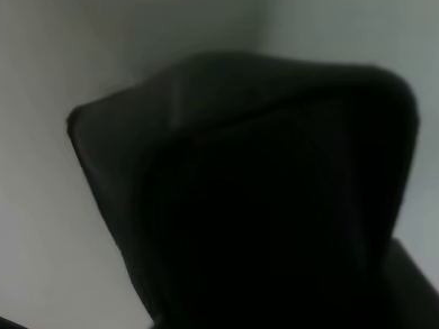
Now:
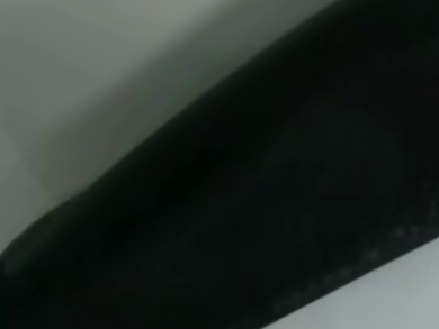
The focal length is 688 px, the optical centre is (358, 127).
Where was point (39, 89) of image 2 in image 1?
out of view
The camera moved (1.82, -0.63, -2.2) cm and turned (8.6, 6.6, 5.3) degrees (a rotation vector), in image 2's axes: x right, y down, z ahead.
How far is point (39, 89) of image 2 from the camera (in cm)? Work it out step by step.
In image 1: out of view, so can't triangulate
Depth ≈ 22.8 cm
